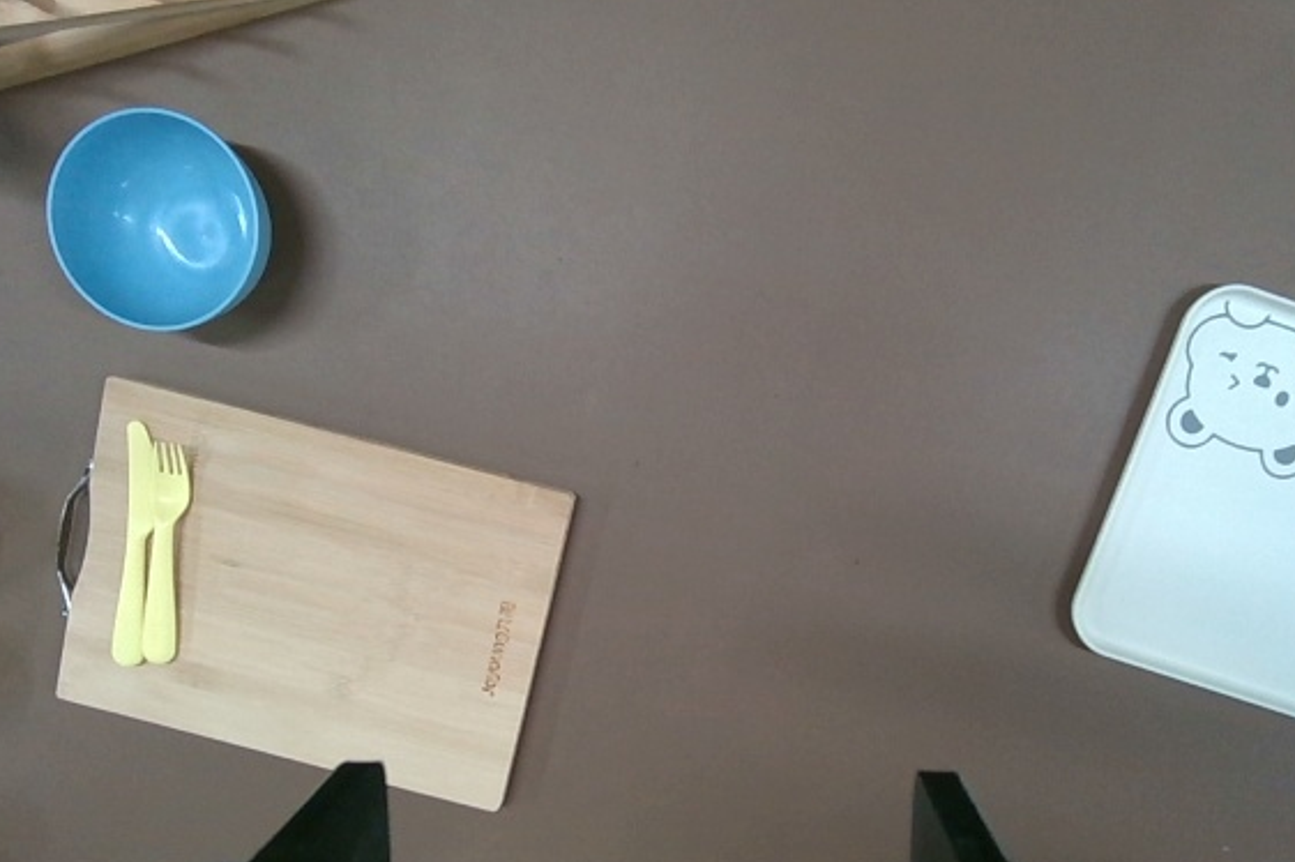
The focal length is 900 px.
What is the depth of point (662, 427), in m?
0.61
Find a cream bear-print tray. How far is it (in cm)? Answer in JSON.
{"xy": [1266, 547], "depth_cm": 61.4}
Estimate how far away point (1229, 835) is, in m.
0.65
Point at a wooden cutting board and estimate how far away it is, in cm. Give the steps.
Location: (365, 586)
Edge pixels: (87, 539), (539, 654)
Size in pixels = sqrt((539 - 87)^2 + (654 - 539)^2) = 466 px
Real size: about 32.7 cm
Distance from the camera = focal length * real size / size in pixels = 900 * 32.7 / 466 = 63.2 cm
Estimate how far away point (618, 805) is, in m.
0.65
